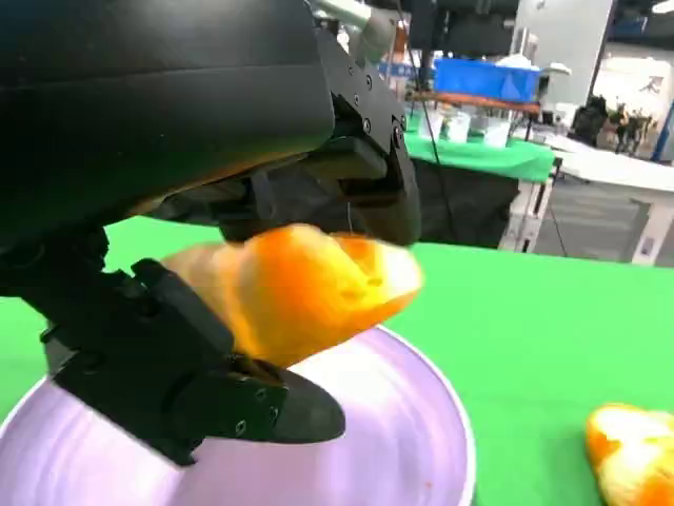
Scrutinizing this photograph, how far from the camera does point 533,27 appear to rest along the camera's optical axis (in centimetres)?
132.3

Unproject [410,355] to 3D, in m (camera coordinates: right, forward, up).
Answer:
(0.039, 0.238, -0.058)

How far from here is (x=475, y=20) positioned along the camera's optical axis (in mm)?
2037

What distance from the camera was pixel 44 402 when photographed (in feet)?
0.59

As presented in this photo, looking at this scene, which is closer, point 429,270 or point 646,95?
point 429,270

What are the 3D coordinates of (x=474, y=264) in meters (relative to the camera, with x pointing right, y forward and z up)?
(0.145, 0.457, -0.010)

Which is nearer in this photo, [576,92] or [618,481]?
[618,481]

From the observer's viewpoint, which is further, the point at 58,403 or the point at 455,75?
the point at 455,75

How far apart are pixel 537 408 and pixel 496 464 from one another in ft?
0.19

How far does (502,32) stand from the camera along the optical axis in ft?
6.49

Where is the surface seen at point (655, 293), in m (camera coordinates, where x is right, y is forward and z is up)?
(0.326, 0.428, -0.041)

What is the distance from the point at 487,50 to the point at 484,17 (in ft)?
0.48

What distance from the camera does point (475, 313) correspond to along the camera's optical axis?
1.153 ft

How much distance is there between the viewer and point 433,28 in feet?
7.05

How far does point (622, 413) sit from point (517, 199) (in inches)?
29.91

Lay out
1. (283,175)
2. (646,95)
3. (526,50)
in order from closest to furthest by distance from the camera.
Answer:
1. (283,175)
2. (526,50)
3. (646,95)

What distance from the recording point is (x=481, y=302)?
1.221ft

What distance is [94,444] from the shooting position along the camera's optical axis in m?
0.18

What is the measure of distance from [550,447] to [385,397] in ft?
0.30

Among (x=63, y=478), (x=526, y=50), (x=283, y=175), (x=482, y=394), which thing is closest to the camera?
(x=63, y=478)

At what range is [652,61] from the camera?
4.73m

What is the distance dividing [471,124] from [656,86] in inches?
215.14

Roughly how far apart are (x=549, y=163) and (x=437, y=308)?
0.66 meters
